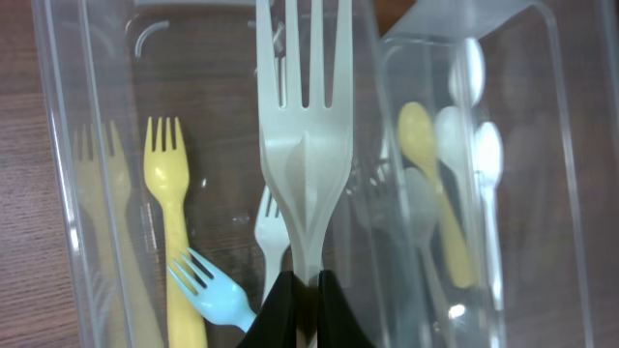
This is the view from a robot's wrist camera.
Input: the depth at the point at (99, 292)? Use inches. Reply in plain English.
Output: Seen from the camera, the point at (99, 292) lies at a depth of 7.5 in.
Input: What's the distance from my viewpoint to the point at (103, 193)? Use inches. Reply in plain English.
Output: The distance from the camera to the point at (103, 193) is 7.6 in.
Input: depth check: the point at (551, 43) vs the point at (448, 291), which is farther
Reply in plain English.
Output: Between the point at (551, 43) and the point at (448, 291), the object deeper in the scene is the point at (551, 43).
Input: Which object, the point at (411, 312) or the point at (144, 322), has more distance to the camera? Reply in plain English.
Output: Seen from the camera, of the point at (411, 312) and the point at (144, 322) the further one is the point at (411, 312).
Input: Depth to the point at (35, 77), please. Use inches. Reply in plain English.
Output: The photo places the point at (35, 77) at a depth of 7.4 in.
Input: Using depth, how far is the point at (144, 322) from the point at (411, 312)? Use inches. Reply in plain English.
Output: The 3D distance between the point at (144, 322) and the point at (411, 312) comes to 7.7 in.
